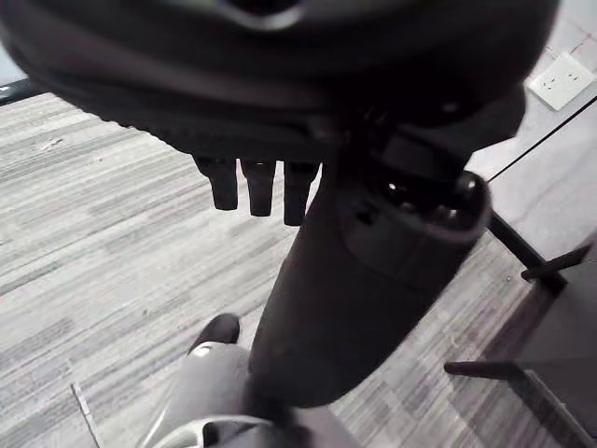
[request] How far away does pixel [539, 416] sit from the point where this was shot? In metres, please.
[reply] Approximately 0.577 metres.
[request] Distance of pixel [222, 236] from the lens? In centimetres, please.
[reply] 64.6 centimetres from the camera.
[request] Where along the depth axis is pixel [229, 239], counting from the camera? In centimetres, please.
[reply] 64.4 centimetres.
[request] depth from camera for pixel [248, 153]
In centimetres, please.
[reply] Pixel [248, 153] sits about 7.1 centimetres away.
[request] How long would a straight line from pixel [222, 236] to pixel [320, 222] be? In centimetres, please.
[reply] 59.5 centimetres or so.
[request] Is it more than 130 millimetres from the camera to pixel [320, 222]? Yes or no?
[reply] No.
